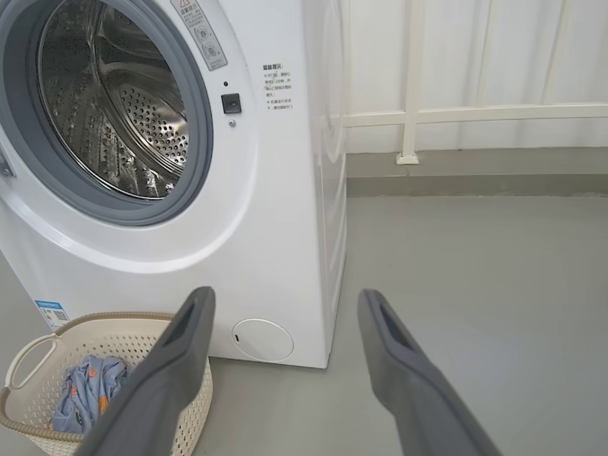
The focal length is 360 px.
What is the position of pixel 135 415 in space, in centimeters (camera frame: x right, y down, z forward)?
(-3.0, 3.3, 6.1)

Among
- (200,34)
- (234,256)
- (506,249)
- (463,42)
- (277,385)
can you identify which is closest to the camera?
(200,34)

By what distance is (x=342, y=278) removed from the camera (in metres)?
0.860

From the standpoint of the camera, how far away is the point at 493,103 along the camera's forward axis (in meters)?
1.161

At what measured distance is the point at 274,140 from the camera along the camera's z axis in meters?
0.417

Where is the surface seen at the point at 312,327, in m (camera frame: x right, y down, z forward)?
(0.013, 0.151, 0.555)

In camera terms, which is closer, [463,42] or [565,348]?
[565,348]

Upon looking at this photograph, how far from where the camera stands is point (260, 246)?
1.626 feet

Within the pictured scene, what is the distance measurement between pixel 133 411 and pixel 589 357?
2.513 ft

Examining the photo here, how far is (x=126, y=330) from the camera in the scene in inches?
24.27

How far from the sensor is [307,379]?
618 mm

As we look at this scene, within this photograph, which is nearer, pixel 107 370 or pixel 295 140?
pixel 295 140

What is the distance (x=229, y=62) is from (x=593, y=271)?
854 mm

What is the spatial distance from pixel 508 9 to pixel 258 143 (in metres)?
0.989

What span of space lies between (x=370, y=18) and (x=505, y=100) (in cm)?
47.4

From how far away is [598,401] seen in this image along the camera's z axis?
0.545 metres

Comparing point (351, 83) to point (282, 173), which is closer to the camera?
point (282, 173)

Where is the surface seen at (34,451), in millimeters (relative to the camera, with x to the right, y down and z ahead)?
(-433, 361, 533)

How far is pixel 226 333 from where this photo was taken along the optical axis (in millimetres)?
604

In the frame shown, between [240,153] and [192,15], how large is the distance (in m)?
0.154

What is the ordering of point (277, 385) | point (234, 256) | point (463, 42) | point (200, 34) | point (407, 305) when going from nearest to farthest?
point (200, 34) → point (234, 256) → point (277, 385) → point (407, 305) → point (463, 42)

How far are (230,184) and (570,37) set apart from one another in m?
1.096

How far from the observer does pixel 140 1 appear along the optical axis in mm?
378
